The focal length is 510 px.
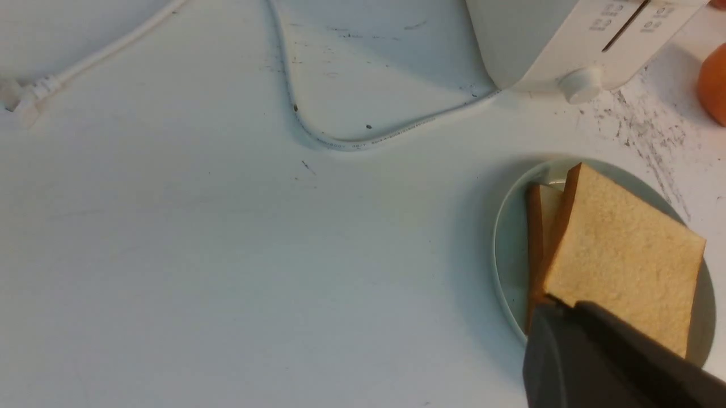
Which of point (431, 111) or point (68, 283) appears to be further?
point (431, 111)

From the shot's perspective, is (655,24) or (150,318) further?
(655,24)

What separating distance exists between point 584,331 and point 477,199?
0.305m

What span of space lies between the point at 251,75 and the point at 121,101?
0.091 meters

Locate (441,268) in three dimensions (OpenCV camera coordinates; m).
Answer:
(0.054, 0.042, 0.368)

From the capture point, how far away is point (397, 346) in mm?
336

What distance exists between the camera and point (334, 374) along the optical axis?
317 mm

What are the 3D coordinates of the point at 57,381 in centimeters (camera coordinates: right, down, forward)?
(-16.3, 9.0, 27.1)

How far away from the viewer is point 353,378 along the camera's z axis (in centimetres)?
31.9

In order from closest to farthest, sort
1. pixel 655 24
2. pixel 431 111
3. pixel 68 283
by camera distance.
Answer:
pixel 68 283, pixel 655 24, pixel 431 111

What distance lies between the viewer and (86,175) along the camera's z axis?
0.318 m

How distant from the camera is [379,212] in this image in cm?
37.1

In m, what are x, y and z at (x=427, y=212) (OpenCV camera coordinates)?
(0.046, 0.002, 0.384)

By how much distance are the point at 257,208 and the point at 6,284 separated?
145mm

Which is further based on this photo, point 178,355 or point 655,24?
point 655,24

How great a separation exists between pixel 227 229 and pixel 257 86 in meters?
0.115

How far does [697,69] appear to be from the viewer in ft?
1.831

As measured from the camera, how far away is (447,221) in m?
0.386

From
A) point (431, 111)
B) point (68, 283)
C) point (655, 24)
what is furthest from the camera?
point (431, 111)

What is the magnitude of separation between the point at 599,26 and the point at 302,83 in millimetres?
214

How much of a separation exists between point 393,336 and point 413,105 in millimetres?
189

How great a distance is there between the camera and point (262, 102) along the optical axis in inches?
14.78

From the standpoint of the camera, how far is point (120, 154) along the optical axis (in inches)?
12.96
